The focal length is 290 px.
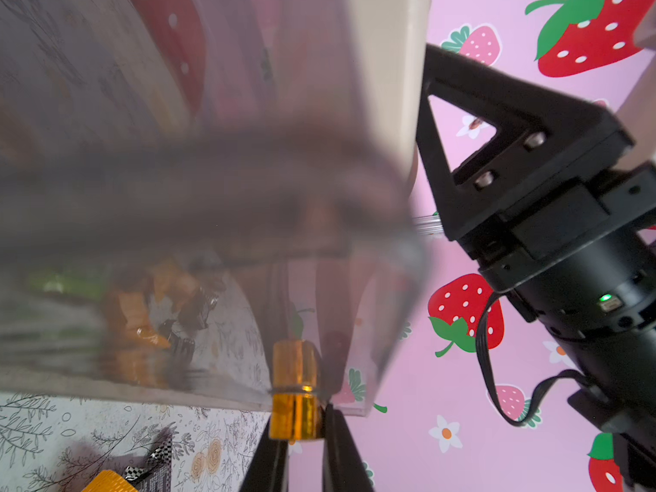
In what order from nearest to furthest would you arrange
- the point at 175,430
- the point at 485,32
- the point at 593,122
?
the point at 593,122 → the point at 175,430 → the point at 485,32

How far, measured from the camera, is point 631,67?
1.751 ft

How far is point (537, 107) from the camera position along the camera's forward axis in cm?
11.1

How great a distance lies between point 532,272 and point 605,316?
0.124ft

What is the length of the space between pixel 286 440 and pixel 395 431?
648 mm

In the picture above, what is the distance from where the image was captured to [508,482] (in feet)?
1.83

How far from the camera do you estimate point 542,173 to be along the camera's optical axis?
0.11 meters

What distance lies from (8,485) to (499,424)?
730 mm

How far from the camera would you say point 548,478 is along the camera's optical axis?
1.811ft

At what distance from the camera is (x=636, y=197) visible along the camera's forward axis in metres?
0.10

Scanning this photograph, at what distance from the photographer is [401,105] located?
0.10m

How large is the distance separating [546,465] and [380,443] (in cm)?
30.8

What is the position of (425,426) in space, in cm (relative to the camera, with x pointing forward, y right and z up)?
(61.7, 20.5, -35.9)

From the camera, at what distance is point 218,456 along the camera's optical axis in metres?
0.36

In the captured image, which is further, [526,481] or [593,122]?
[526,481]

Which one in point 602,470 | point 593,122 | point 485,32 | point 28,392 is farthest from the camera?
point 602,470

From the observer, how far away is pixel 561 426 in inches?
23.06

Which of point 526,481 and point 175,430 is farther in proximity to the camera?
point 526,481

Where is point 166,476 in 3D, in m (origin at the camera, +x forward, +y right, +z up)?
(0.265, -0.159, -0.211)

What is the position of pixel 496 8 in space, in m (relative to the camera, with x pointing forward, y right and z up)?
(0.426, 0.230, 0.306)

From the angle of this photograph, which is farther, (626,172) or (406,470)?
(406,470)

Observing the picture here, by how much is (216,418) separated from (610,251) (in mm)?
418

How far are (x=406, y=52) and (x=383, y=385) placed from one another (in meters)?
0.68
